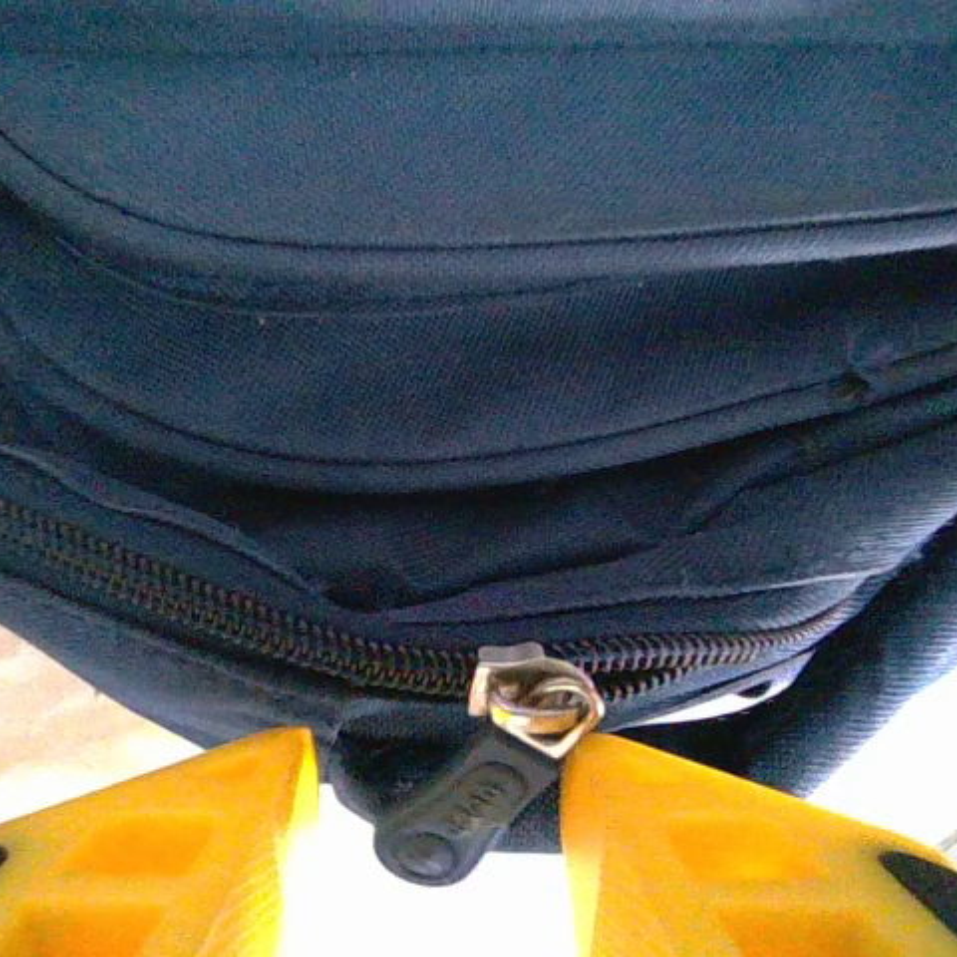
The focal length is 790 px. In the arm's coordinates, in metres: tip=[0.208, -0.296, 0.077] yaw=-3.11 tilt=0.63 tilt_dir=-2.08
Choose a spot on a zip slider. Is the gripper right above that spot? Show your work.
Zip slider: at (541, 702)
Going straight down, the gripper lands at: (440, 771)
Gap right in the image: about 0.009 m
Gap up in the image: about 0.010 m
Image right, in the arm's axes = (cos(yaw), sin(yaw)) = (cos(-3.11), sin(-3.11)) = (-1.000, -0.032)
Image up, in the arm's axes = (-sin(yaw), cos(yaw)) = (0.032, -1.000)
Move = gap right * image right + gap up * image up = 0.009 * (-1.000, -0.032) + 0.010 * (0.032, -1.000) = (-0.009, -0.010) m
Target = tip + move = (0.208, -0.296) + (-0.009, -0.010) = (0.199, -0.306) m
Length of the move = sqrt((-0.009)^2 + (-0.010)^2) = 0.013 m
Lined up (within 0.02 m)? 0.013 < 0.02, so yes
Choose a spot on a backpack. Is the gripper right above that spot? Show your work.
Backpack: at (302, 353)
Going straight down, the gripper lands at: (440, 771)
Gap right in the image: about -0.013 m
Gap up in the image: about 0.054 m
Image right, in the arm's axes = (cos(yaw), sin(yaw)) = (cos(-3.11), sin(-3.11)) = (-1.000, -0.032)
Image up, in the arm's axes = (-sin(yaw), cos(yaw)) = (0.032, -1.000)
Move = gap right * image right + gap up * image up = -0.013 * (-1.000, -0.032) + 0.054 * (0.032, -1.000) = (0.015, -0.054) m
Target = tip + move = (0.208, -0.296) + (0.015, -0.054) = (0.223, -0.350) m
Length of the move = sqrt(0.015^2 + (-0.054)^2) = 0.056 m
Lined up (within 0.02 m)? 0.056 >= 0.02, so no
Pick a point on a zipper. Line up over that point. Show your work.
Zipper: at (134, 583)
Going straight down, the gripper lands at: (440, 771)
Gap right in the image: about -0.035 m
Gap up in the image: about 0.022 m
Image right, in the arm's axes = (cos(yaw), sin(yaw)) = (cos(-3.11), sin(-3.11)) = (-1.000, -0.032)
Image up, in the arm's axes = (-sin(yaw), cos(yaw)) = (0.032, -1.000)
Move = gap right * image right + gap up * image up = -0.035 * (-1.000, -0.032) + 0.022 * (0.032, -1.000) = (0.036, -0.021) m
Target = tip + move = (0.208, -0.296) + (0.036, -0.021) = (0.244, -0.317) m
Length of the move = sqrt(0.036^2 + (-0.021)^2) = 0.042 m
Lined up before the move (within 0.02 m)? 0.042 >= 0.02, so no
